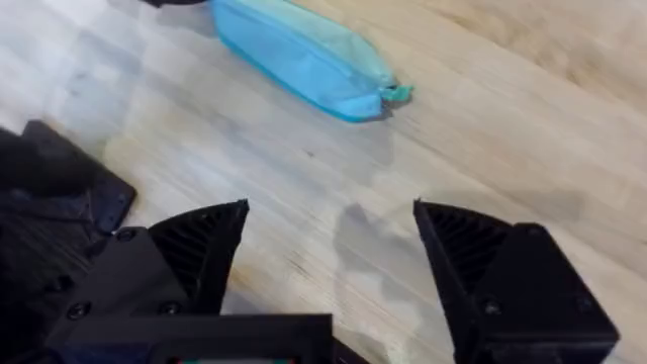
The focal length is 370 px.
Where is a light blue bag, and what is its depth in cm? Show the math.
Location: (317, 59)
Endpoints: (287, 88), (327, 20)
Span in pixels = sqrt((327 - 287)**2 + (88 - 20)**2) = 79 px
Physical span ~ 8.4 cm
Depth = focal length * physical span / span in pixels = 370 * 8.4 / 79 = 39.3 cm
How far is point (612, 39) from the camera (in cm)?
38.1
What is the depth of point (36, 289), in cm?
164.0
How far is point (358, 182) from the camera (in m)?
0.437
